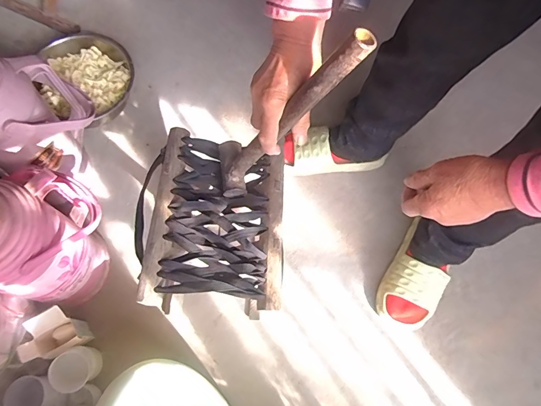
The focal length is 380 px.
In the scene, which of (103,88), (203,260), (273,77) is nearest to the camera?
(273,77)

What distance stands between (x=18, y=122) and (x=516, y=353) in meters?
1.030

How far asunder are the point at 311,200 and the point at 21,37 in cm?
86.3

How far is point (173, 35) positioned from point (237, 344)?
31.58 inches

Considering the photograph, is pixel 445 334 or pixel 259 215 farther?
pixel 445 334

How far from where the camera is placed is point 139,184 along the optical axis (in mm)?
841

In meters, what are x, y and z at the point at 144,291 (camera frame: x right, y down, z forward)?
(-0.171, 0.121, 0.500)

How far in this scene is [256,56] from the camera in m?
0.985

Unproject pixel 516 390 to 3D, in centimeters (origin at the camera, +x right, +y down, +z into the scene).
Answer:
(48.9, 37.5, 79.6)

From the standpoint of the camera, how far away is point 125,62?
35.62 inches

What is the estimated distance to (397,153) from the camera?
3.034 ft

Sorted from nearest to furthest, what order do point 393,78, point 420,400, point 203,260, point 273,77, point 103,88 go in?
point 273,77
point 203,260
point 393,78
point 420,400
point 103,88

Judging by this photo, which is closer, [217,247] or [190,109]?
[217,247]

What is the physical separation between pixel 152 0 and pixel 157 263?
0.834 metres

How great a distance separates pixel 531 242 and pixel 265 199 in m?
0.662

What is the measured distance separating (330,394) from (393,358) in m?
0.153

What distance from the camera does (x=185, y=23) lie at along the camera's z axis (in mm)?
1014

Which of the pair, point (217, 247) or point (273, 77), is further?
point (217, 247)

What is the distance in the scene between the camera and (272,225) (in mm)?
552

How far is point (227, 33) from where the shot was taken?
1.017 m

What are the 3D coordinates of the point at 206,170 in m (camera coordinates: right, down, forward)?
(-0.100, -0.050, 0.579)

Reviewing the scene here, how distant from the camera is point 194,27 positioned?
3.334ft

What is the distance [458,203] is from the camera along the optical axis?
0.407 meters
